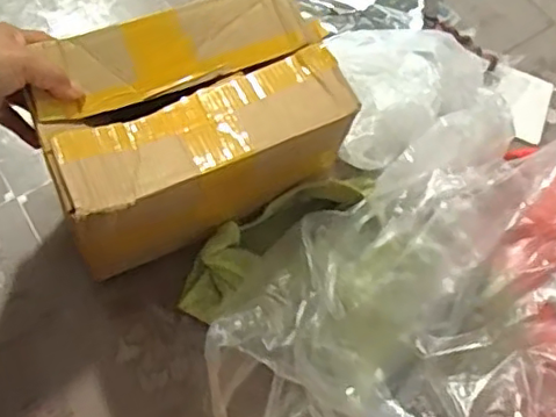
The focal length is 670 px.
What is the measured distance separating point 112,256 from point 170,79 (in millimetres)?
153

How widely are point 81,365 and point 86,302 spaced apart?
0.05 m

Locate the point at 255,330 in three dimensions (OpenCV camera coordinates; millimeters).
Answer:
(-17, 84, 489)

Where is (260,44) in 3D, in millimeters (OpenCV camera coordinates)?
(-14, -130, 525)

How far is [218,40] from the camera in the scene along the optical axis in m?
0.53

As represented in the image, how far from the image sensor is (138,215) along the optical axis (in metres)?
0.48

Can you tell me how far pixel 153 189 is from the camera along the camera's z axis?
1.524 feet

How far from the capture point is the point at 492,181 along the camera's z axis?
498 mm

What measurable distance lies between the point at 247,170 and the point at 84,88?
5.55 inches

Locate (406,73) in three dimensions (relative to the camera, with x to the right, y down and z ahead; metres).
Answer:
(0.114, -0.122, 0.615)

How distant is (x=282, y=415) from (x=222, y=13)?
329mm

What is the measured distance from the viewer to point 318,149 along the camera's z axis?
1.776ft

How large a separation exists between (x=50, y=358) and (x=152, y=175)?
0.685ft

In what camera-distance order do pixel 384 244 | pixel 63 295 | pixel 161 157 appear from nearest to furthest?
1. pixel 161 157
2. pixel 384 244
3. pixel 63 295

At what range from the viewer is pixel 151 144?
486 millimetres

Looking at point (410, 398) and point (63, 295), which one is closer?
point (410, 398)

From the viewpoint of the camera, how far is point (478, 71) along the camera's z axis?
0.67m

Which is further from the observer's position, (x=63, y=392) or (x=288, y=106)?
(x=63, y=392)

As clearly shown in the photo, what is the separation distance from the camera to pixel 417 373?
0.52 metres

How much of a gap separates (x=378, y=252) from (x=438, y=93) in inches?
6.70

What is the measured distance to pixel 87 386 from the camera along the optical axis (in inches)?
22.38

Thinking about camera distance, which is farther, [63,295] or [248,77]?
[63,295]

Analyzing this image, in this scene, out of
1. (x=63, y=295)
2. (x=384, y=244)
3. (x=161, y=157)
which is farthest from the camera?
(x=63, y=295)
